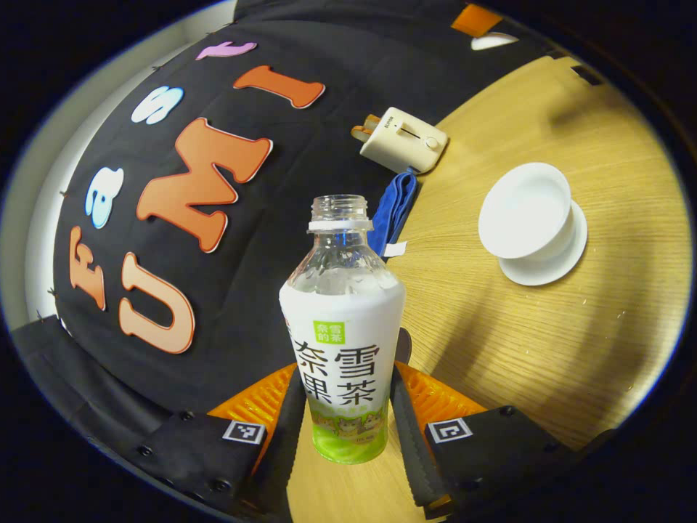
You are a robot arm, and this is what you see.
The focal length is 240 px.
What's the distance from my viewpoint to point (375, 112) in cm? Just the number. 54.7
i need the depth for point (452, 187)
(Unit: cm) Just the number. 36.9
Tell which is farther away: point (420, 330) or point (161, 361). point (161, 361)
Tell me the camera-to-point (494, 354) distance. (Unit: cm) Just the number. 14.9
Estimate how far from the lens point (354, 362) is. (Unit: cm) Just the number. 9.1
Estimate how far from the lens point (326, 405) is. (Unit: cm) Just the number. 9.9
